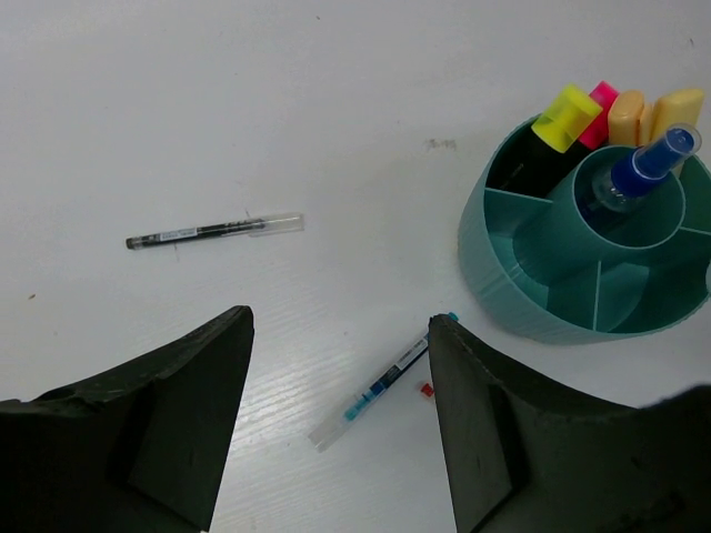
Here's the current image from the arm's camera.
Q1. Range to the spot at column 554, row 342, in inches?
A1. around 11.9 in

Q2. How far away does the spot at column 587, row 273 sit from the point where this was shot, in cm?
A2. around 26.1 cm

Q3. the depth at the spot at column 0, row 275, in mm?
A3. around 348 mm

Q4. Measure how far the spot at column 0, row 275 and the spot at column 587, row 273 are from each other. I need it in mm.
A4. around 434 mm

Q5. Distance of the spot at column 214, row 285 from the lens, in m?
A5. around 0.345 m

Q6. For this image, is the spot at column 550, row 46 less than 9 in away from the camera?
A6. no

